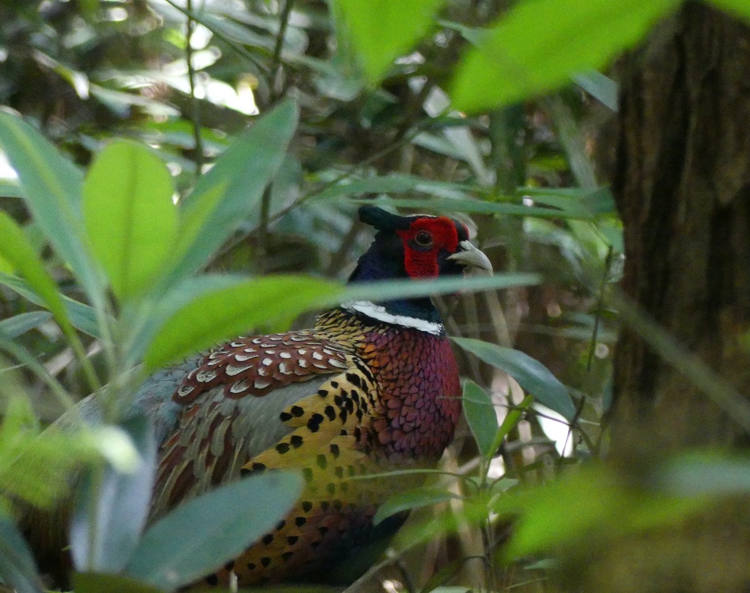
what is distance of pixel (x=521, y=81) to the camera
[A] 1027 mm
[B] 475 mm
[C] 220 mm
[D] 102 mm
[B] 475 mm
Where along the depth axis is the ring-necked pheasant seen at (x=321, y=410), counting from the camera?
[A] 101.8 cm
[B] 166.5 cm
[A] 101.8 cm
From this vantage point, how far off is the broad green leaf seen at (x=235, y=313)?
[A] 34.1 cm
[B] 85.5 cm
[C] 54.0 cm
[C] 54.0 cm
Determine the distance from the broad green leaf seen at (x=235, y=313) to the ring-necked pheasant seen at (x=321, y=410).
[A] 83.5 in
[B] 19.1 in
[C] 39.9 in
[B] 19.1 in
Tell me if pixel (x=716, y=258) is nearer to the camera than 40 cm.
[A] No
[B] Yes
[A] No
